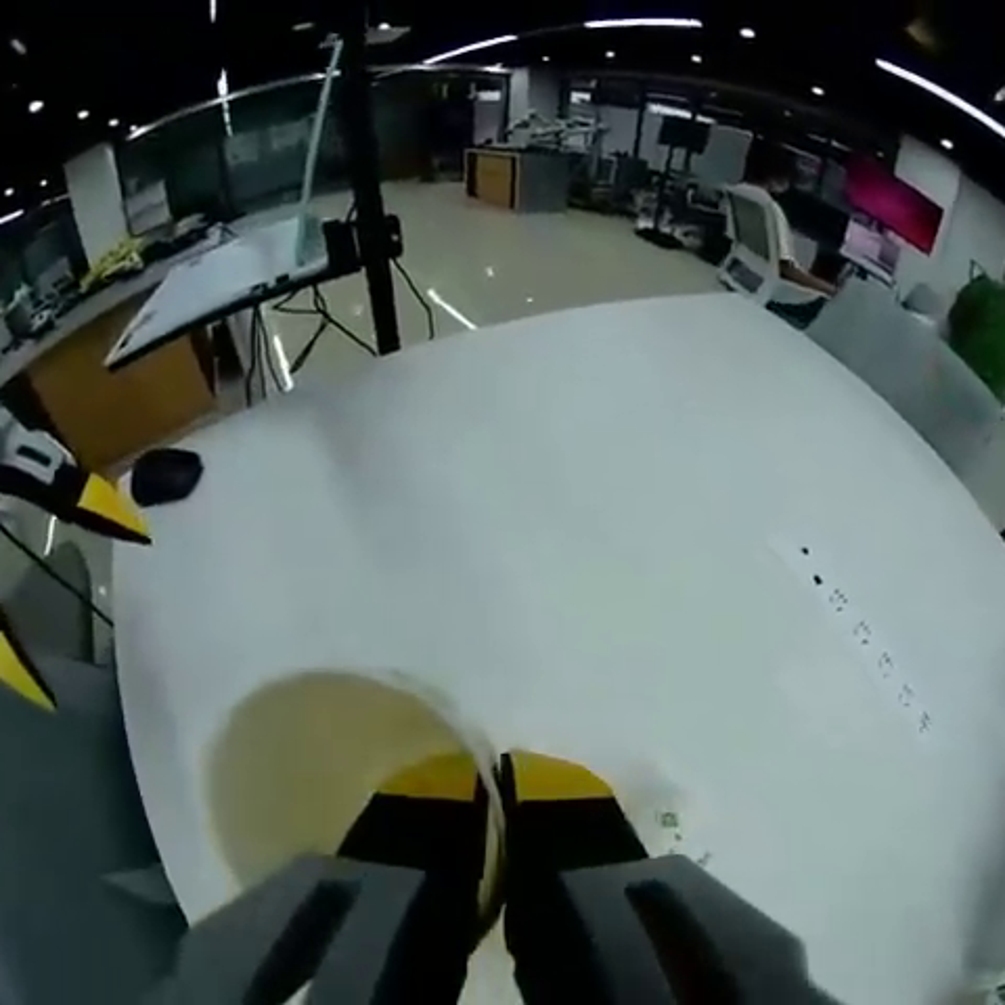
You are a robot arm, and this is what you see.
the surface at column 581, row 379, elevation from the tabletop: 0 cm
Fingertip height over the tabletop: 15 cm
